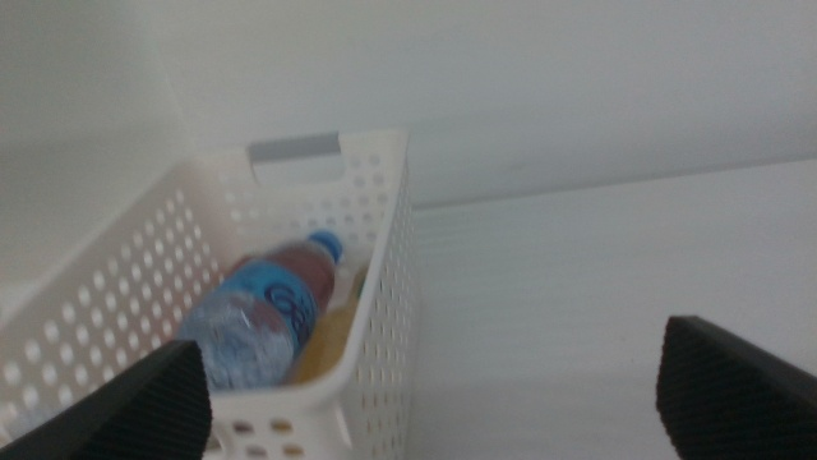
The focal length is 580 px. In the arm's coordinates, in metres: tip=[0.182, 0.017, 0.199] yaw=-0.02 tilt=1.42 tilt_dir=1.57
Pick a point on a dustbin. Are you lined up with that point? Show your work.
Dustbin: at (382, 294)
Where the gripper would land, going straight down: below the picture
Gap right in the picture ≈ -0.027 m
Gap up in the picture ≈ 0.129 m
Picture right, in the arm's axes = (cos(yaw), sin(yaw)) = (cos(-0.02), sin(-0.02)) = (1.000, -0.020)
Picture up, in the arm's axes = (-sin(yaw), cos(yaw)) = (0.020, 1.000)
Move = gap right × picture right + gap up × picture up = -0.027 × (1.000, -0.020) + 0.129 × (0.020, 1.000) = (-0.024, 0.130) m
Goal = tip + move = (0.182, 0.017) + (-0.024, 0.130) = (0.158, 0.147) m
Distance to move = √((-0.024)² + 0.130²) = 0.132 m
Lined up (within 0.02 m)? 0.132 ≥ 0.02, so no
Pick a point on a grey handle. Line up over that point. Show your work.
Grey handle: at (294, 148)
Where the gripper would land, going straight down: below the picture
Gap right in the picture ≈ -0.100 m
Gap up in the picture ≈ 0.324 m
Picture right, in the arm's axes = (cos(yaw), sin(yaw)) = (cos(-0.02), sin(-0.02)) = (1.000, -0.020)
Picture up, in the arm's axes = (-sin(yaw), cos(yaw)) = (0.020, 1.000)
Move = gap right × picture right + gap up × picture up = -0.100 × (1.000, -0.020) + 0.324 × (0.020, 1.000) = (-0.094, 0.326) m
Goal = tip + move = (0.182, 0.017) + (-0.094, 0.326) = (0.088, 0.343) m
Distance to move = √((-0.094)² + 0.326²) = 0.339 m
Lined up before moving (within 0.02 m)? 0.339 ≥ 0.02, so no
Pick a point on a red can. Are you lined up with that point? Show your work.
Red can: at (243, 267)
Where the gripper would land, going straight down: below the picture
Gap right in the picture ≈ -0.120 m
Gap up in the picture ≈ 0.210 m
Picture right, in the arm's axes = (cos(yaw), sin(yaw)) = (cos(-0.02), sin(-0.02)) = (1.000, -0.020)
Picture up, in the arm's axes = (-sin(yaw), cos(yaw)) = (0.020, 1.000)
Move = gap right × picture right + gap up × picture up = -0.120 × (1.000, -0.020) + 0.210 × (0.020, 1.000) = (-0.116, 0.212) m
Goal = tip + move = (0.182, 0.017) + (-0.116, 0.212) = (0.066, 0.229) m
Distance to move = √((-0.116)² + 0.212²) = 0.242 m
Lined up (within 0.02 m)? 0.242 ≥ 0.02, so no
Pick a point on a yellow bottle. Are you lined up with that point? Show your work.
Yellow bottle: at (327, 345)
Where the gripper would land, going straight down: below the picture
Gap right in the picture ≈ -0.071 m
Gap up in the picture ≈ 0.172 m
Picture right, in the arm's axes = (cos(yaw), sin(yaw)) = (cos(-0.02), sin(-0.02)) = (1.000, -0.020)
Picture up, in the arm's axes = (-sin(yaw), cos(yaw)) = (0.020, 1.000)
Move = gap right × picture right + gap up × picture up = -0.071 × (1.000, -0.020) + 0.172 × (0.020, 1.000) = (-0.068, 0.173) m
Goal = tip + move = (0.182, 0.017) + (-0.068, 0.173) = (0.114, 0.190) m
Distance to move = √((-0.068)² + 0.173²) = 0.186 m
Lined up (within 0.02 m)? 0.186 ≥ 0.02, so no
